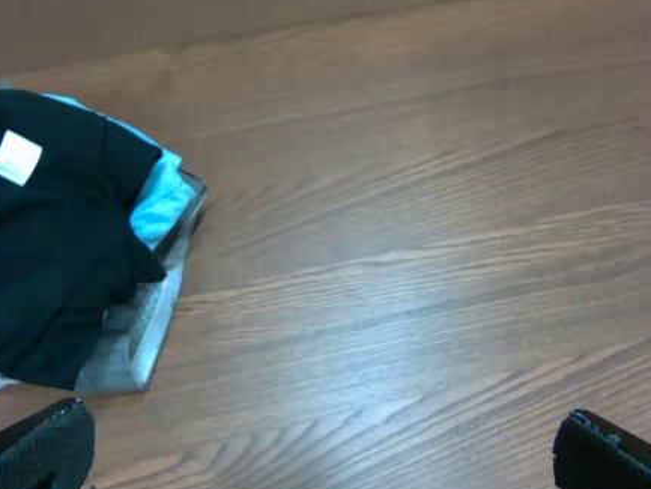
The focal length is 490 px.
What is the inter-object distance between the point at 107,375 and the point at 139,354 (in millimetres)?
48

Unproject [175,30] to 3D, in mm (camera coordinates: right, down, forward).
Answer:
(-204, -291, 669)

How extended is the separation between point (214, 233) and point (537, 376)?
39.6 cm

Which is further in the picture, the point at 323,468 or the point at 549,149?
the point at 549,149

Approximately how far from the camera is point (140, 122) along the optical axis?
63.8cm

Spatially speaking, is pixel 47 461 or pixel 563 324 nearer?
pixel 47 461

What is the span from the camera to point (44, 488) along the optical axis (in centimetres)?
8.1

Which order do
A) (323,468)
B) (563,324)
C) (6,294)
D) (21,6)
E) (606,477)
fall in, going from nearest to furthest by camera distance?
(606,477) → (6,294) → (323,468) → (563,324) → (21,6)

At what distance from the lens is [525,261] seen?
0.575 metres

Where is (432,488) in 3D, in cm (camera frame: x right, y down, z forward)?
(10.6, 24.1, 47.6)

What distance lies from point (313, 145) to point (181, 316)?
0.268 metres

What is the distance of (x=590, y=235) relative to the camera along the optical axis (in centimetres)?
58.9

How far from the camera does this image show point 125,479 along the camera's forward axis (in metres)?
0.474

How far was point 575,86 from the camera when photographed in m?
0.679

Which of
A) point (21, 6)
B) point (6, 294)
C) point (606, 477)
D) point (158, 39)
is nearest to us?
point (606, 477)

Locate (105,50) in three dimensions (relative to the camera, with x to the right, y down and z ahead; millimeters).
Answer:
(-300, -266, 672)

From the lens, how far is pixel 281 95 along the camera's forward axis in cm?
66.1

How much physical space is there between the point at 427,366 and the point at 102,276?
33.7 centimetres

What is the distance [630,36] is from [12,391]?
0.928m

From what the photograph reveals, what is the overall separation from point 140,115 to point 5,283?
354mm

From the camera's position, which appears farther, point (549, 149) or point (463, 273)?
point (549, 149)

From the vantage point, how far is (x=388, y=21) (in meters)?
0.717

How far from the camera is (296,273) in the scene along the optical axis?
0.562m
